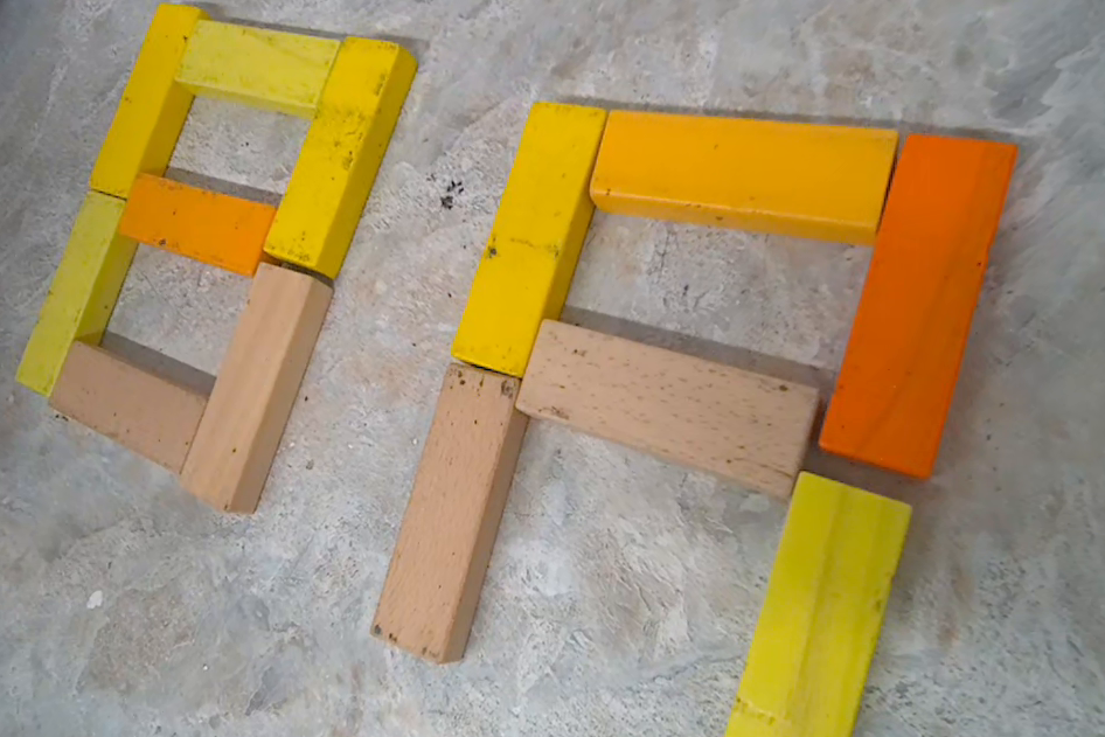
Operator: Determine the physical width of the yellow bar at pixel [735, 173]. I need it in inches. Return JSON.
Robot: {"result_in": 1.3}
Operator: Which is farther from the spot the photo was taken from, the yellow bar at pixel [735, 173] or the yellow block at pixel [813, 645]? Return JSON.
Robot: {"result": "yellow bar"}
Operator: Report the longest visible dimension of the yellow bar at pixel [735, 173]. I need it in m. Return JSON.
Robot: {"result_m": 0.092}
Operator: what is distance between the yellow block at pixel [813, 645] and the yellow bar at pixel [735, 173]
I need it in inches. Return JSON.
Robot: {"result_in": 5.2}
